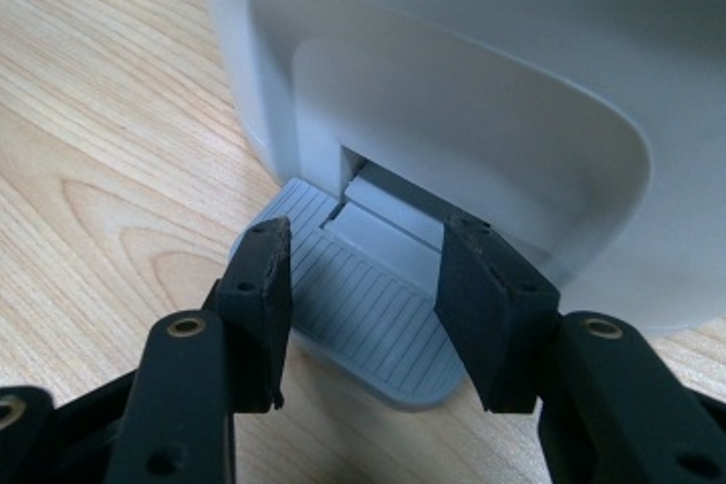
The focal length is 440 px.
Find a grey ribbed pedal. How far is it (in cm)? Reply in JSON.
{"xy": [364, 321], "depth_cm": 11.1}
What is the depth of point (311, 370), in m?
0.113
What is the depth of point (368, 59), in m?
0.076
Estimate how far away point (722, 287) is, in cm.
7.8
